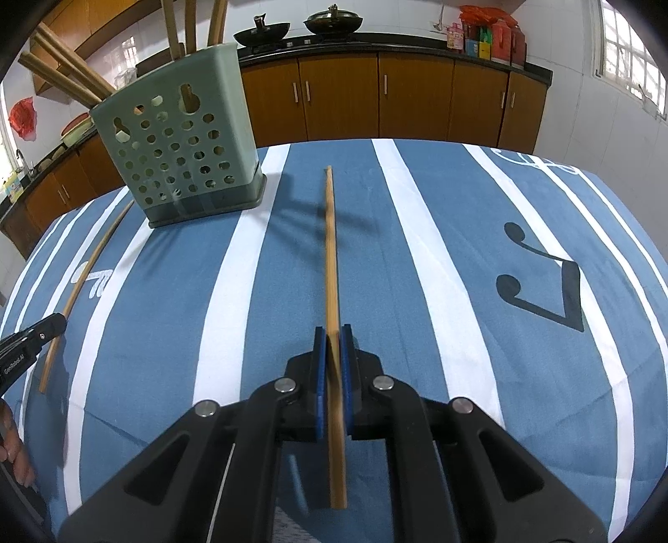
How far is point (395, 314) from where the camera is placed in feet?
0.46

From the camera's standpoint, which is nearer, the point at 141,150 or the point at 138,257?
the point at 141,150

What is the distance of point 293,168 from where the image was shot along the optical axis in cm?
26.1

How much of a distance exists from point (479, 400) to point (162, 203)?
288 millimetres

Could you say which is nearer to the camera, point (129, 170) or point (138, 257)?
point (129, 170)

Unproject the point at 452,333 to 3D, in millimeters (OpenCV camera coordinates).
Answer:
(67, 34, 130)

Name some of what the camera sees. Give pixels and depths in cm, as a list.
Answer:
- cloth (542, 287): 14.2 cm

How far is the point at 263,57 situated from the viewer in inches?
33.64

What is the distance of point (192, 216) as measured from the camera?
0.707ft

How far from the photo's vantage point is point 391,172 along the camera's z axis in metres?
0.24

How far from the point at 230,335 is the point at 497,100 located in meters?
1.72

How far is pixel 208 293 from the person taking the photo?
0.16m

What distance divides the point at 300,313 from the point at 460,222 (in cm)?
14.7

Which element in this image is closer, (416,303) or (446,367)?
(446,367)

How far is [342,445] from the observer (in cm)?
9.6

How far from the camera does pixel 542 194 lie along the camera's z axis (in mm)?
224

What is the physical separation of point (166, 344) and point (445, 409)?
0.16 meters

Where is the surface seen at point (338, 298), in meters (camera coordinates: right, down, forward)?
(0.003, 0.015, 0.149)
